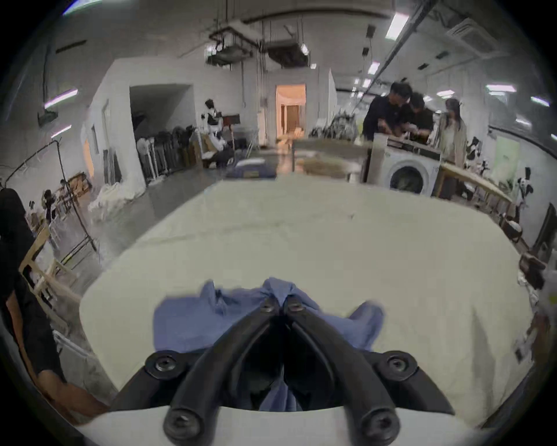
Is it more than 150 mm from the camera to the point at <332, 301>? yes
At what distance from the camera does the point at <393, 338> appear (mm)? 217 mm, roughly.
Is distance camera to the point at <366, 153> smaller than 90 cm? no
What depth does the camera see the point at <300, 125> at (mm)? Looks like 5459 mm.
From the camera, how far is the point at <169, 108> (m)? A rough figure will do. Around 3.58 m.
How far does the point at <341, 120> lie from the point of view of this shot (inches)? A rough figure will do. Looks like 52 in.
